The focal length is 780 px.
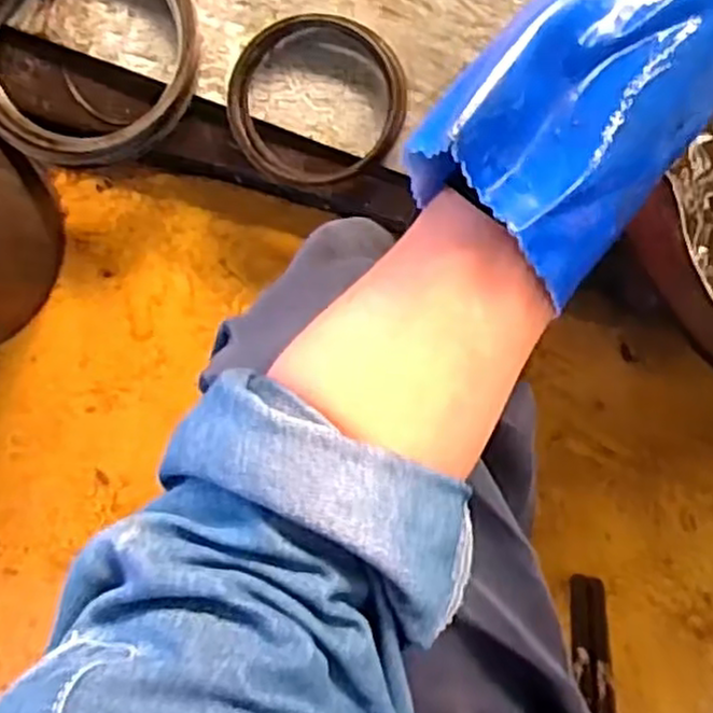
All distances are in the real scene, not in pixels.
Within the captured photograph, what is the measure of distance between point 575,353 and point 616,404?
6.2cm

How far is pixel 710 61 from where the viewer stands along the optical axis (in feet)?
0.793

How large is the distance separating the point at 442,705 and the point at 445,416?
0.189 meters

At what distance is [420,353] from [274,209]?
1.802 feet

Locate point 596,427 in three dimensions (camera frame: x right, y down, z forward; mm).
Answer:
(238, 66, 750)

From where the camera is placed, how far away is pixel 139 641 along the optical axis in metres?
0.255

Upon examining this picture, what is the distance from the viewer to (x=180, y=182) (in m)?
0.794

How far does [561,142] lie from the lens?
0.239m

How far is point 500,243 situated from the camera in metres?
0.251

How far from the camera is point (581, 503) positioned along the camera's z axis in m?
0.768

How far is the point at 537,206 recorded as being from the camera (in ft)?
0.783

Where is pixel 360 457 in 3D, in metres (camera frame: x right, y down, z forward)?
(0.003, 0.030, 0.251)

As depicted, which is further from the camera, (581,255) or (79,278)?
(79,278)

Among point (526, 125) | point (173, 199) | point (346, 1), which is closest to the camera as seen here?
point (526, 125)

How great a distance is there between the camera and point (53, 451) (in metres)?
0.875

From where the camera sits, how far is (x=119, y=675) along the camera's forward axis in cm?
22.8

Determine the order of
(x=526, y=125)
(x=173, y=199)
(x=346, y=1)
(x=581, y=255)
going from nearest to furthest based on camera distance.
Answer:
(x=526, y=125), (x=581, y=255), (x=346, y=1), (x=173, y=199)

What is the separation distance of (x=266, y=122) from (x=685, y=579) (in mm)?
597

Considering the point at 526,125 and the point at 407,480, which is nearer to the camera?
the point at 526,125

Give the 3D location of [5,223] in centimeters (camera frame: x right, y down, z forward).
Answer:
(-30.4, -12.3, 73.2)

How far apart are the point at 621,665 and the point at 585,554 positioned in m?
0.113

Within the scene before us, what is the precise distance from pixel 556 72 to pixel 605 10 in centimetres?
2.4
